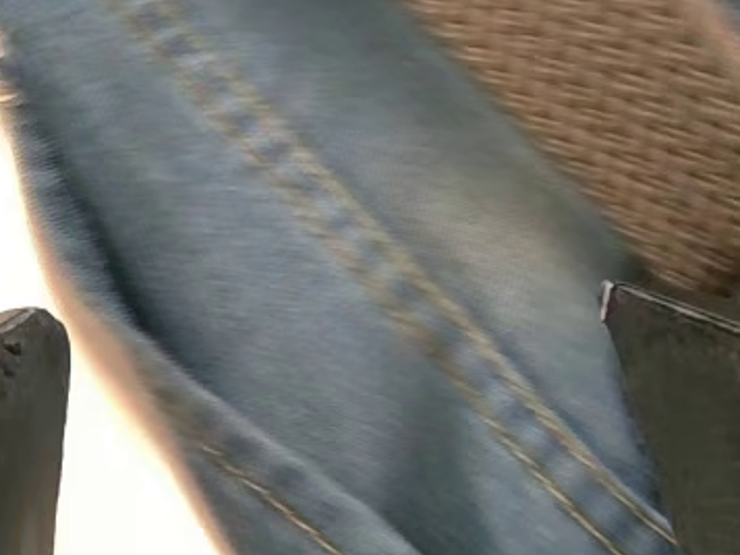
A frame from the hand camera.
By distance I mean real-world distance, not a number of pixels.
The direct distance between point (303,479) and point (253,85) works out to 7 cm.
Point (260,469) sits 14 cm from the camera.
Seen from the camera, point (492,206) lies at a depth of 15 cm.
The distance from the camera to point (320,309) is 15 cm.
